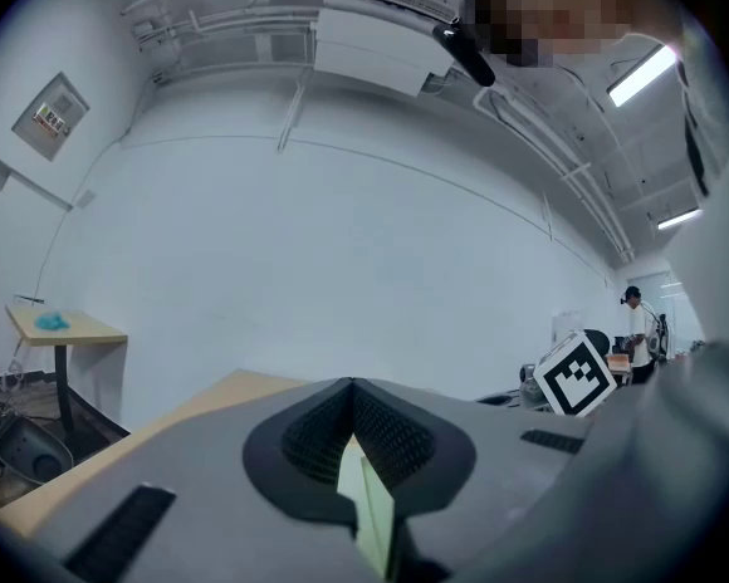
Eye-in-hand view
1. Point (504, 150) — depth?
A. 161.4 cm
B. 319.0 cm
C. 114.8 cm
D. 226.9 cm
A
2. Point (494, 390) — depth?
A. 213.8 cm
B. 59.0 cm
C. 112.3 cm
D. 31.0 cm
C
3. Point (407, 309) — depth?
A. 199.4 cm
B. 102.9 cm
B
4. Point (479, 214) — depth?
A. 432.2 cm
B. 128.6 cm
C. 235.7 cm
B
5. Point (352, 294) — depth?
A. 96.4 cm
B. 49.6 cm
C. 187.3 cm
A
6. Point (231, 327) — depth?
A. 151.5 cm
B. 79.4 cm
B
